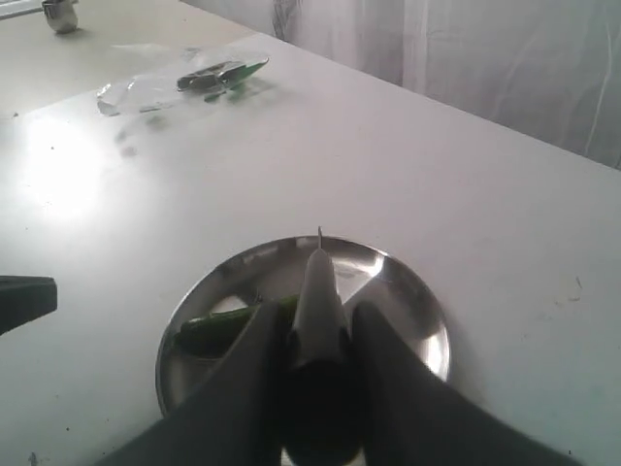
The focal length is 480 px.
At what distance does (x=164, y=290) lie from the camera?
0.50 metres

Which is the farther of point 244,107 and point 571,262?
point 244,107

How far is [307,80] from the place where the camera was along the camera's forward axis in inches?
35.09

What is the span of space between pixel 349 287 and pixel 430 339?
0.313 feet

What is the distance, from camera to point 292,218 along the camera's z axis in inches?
22.97

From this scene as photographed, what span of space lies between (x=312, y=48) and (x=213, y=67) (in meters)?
0.38

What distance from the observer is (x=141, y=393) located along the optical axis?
414mm

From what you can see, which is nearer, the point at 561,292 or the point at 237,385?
the point at 237,385

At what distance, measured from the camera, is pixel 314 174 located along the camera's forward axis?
2.149ft

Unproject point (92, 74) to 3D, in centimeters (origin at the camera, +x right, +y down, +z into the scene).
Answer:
(-43.3, -27.2, 96.4)

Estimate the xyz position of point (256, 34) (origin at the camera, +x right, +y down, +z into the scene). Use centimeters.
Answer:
(-12.1, -40.3, 110.0)

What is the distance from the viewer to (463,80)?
826 millimetres

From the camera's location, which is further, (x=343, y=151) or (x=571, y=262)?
(x=343, y=151)

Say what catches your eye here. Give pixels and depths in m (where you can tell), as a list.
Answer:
- cucumber (209, 331): 0.436 m
- knife (319, 277)
- plate (403, 292): 0.478 m

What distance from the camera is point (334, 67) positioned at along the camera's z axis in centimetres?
92.7

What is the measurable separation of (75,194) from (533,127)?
683 mm

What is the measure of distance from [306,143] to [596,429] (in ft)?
1.62

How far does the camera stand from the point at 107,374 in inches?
16.94
